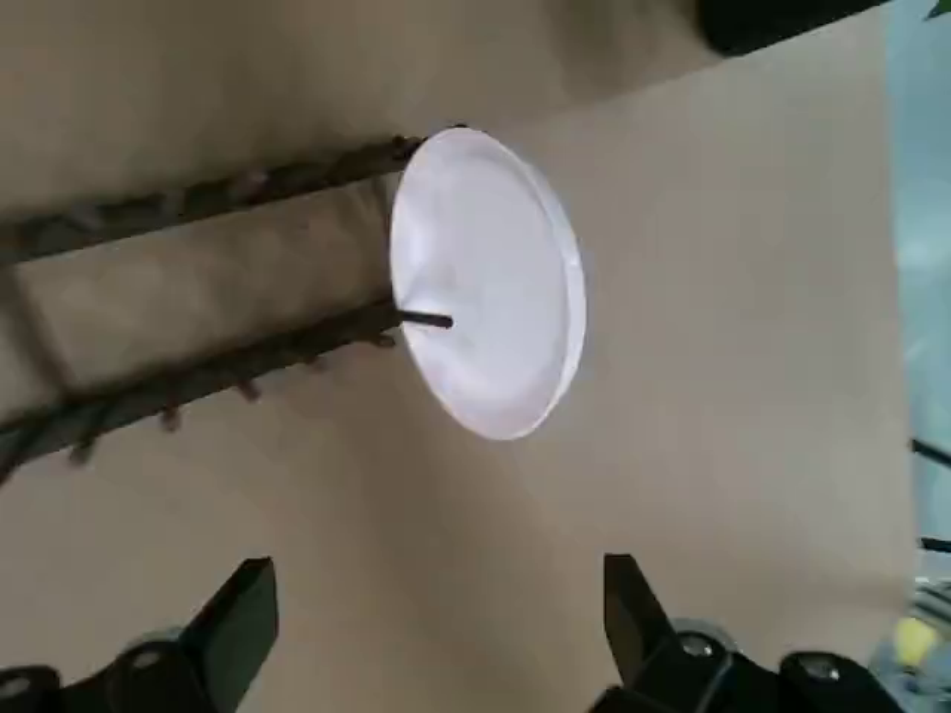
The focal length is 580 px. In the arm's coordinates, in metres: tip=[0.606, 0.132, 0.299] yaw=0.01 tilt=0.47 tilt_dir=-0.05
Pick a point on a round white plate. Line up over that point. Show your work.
Round white plate: at (488, 281)
Going straight down, the gripper lands at: (281, 384)
Offset right in the image ≈ 0.104 m
Offset up in the image ≈ 0.072 m
Image right, in the arm's axes = (cos(yaw), sin(yaw)) = (cos(0.01), sin(0.01)) = (1.000, 0.010)
Image up, in the arm's axes = (-sin(yaw), cos(yaw)) = (-0.010, 1.000)
Move = offset right * image right + offset up * image up = 0.104 * (1.000, 0.010) + 0.072 * (-0.010, 1.000) = (0.103, 0.073) m
Target = tip + move = (0.606, 0.132) + (0.103, 0.073) = (0.709, 0.205) m
Distance to move = sqrt(0.103^2 + 0.073^2) = 0.126 m
Lined up to begin with (within 0.02 m)? 0.126 >= 0.02, so no
